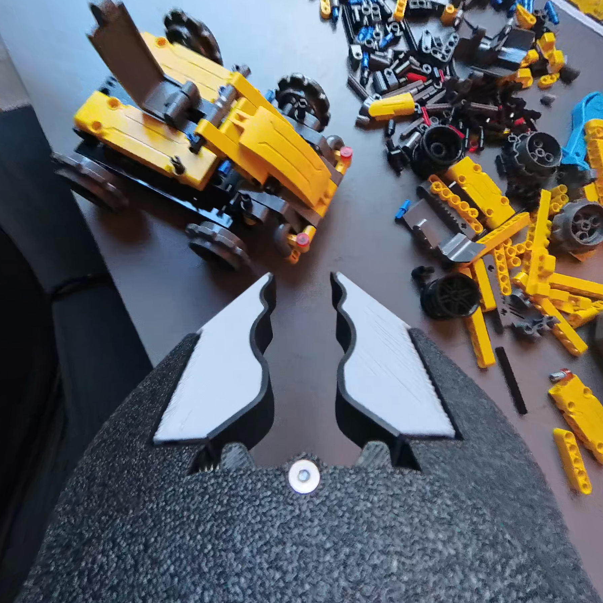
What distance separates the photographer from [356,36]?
21.9cm

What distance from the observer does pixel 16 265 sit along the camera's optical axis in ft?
0.809

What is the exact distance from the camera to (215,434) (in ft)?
0.206

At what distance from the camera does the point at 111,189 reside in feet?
0.497

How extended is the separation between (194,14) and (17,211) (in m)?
0.236

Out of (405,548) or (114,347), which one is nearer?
(405,548)

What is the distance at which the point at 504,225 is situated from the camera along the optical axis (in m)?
0.199

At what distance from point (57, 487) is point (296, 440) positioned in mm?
210

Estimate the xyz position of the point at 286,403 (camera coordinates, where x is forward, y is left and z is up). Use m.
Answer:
(0.170, 0.009, -0.065)

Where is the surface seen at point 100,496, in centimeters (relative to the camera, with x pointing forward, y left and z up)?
(5.2, 3.9, -3.8)

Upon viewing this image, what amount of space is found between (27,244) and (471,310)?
0.381 m

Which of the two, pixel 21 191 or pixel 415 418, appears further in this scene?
pixel 21 191

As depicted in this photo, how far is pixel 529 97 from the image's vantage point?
22.9 centimetres

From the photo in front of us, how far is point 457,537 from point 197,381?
0.066 meters

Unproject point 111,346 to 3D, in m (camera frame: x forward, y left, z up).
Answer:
(0.257, 0.177, -0.043)

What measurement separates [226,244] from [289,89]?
0.111m

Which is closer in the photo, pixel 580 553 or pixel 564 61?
pixel 580 553

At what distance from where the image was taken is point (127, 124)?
14.7cm

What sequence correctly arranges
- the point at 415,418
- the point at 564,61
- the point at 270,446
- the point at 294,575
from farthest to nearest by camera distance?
1. the point at 564,61
2. the point at 270,446
3. the point at 415,418
4. the point at 294,575

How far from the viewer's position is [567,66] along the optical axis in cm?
22.9

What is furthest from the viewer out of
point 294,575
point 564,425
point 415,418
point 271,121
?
point 564,425

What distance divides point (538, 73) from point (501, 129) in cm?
8.2

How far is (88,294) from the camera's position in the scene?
26.4cm
